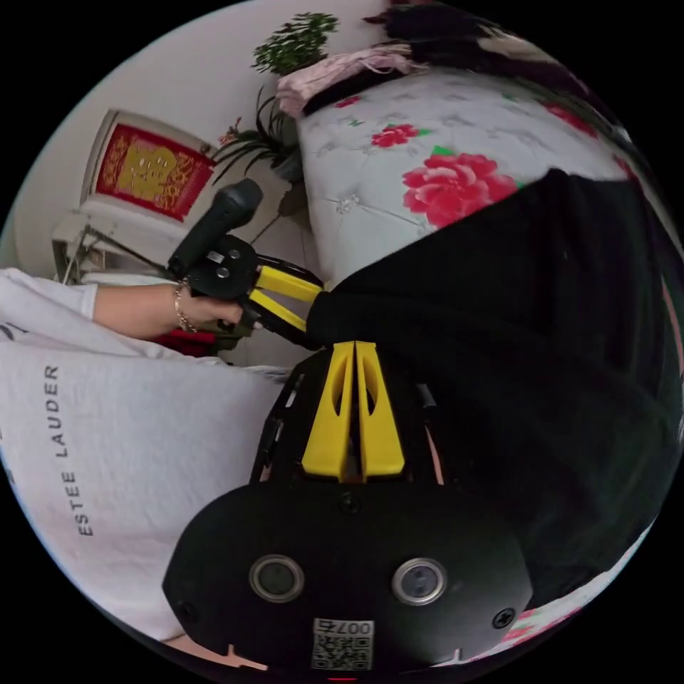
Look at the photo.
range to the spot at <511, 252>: 122 millimeters
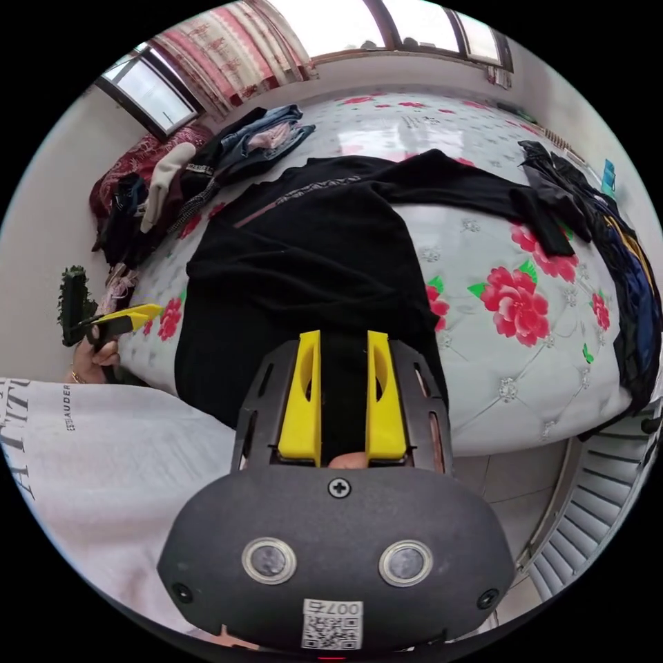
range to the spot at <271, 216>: 337 millimeters
